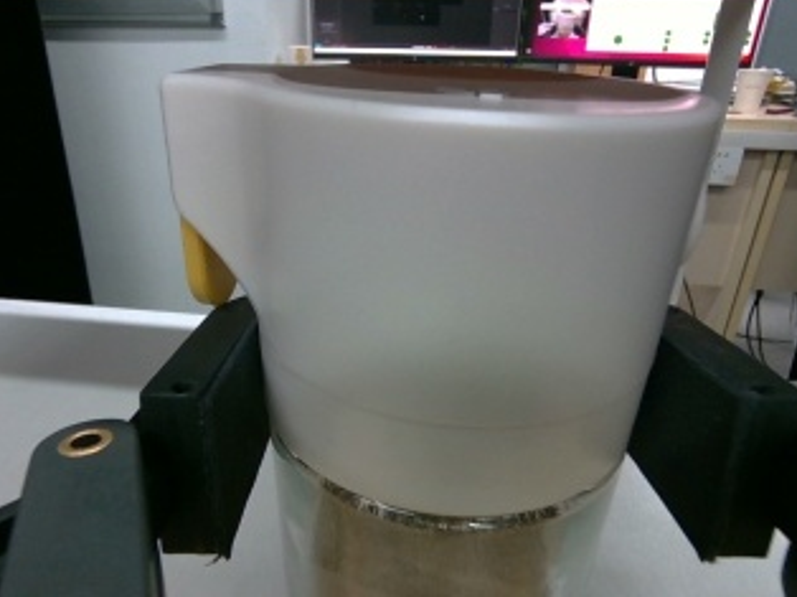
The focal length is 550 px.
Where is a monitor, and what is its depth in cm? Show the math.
Position in the image: (364, 26)
Edges: (310, 27), (519, 27)
Apparent size = 519 - 310 = 209 px
Physical size ≈ 56.7 cm
Distance from the camera = focal length × physical size / apparent size = 550 × 56.7 / 209 = 149.2 cm
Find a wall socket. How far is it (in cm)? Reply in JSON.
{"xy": [727, 179], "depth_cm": 121.9}
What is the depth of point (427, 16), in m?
1.49
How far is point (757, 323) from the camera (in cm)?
140.3
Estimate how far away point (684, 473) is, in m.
0.08
